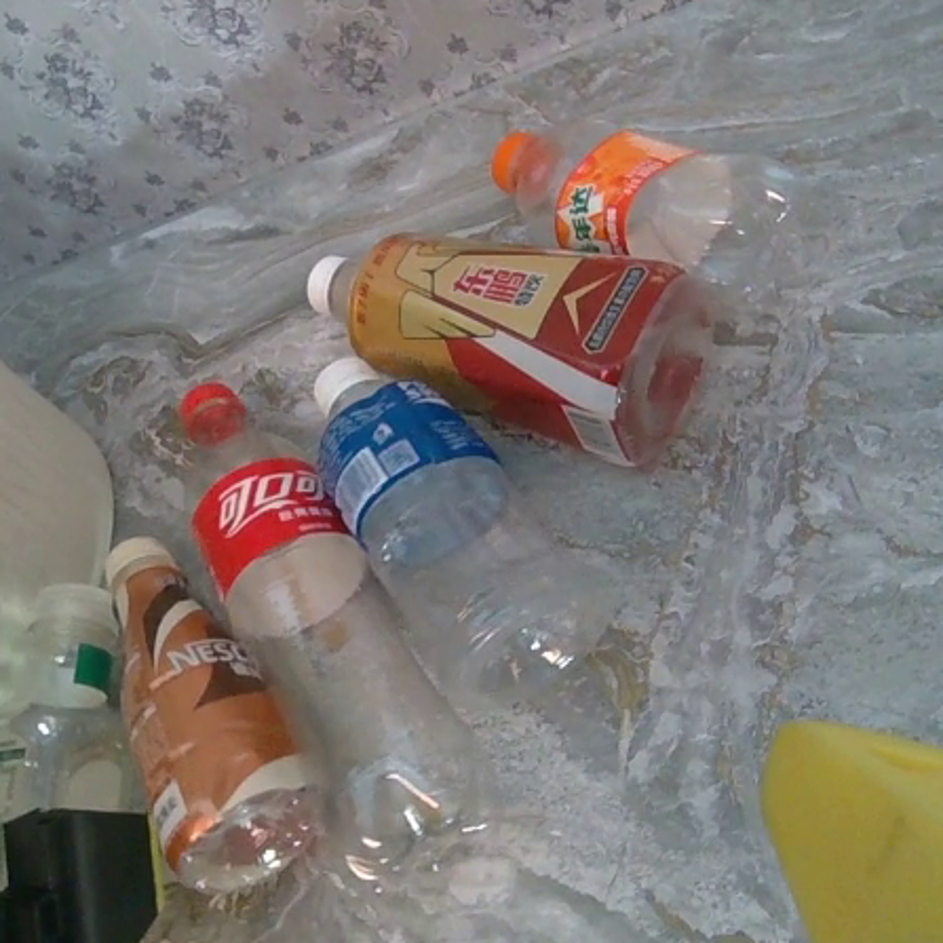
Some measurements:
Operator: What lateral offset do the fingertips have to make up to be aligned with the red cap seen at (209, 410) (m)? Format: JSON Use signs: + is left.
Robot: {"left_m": 0.068}
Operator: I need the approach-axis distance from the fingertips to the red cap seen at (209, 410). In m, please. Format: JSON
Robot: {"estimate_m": 0.300}
